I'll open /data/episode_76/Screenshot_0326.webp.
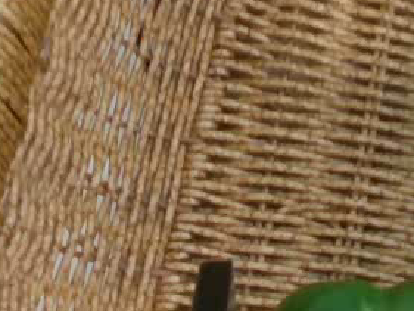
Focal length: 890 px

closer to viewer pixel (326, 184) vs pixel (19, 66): pixel (19, 66)
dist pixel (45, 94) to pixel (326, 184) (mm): 86
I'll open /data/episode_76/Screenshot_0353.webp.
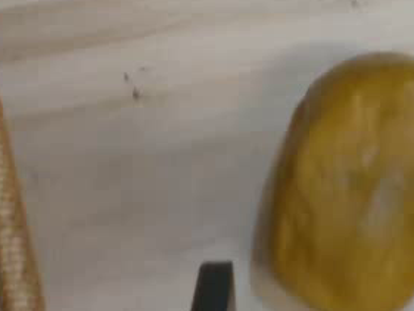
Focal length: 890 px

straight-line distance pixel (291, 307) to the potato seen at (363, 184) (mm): 63
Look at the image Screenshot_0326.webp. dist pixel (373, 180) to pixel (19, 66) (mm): 108
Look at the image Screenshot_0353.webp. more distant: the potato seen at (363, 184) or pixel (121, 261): pixel (121, 261)
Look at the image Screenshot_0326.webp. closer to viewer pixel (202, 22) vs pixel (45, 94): pixel (45, 94)
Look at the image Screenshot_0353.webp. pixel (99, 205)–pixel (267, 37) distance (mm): 94
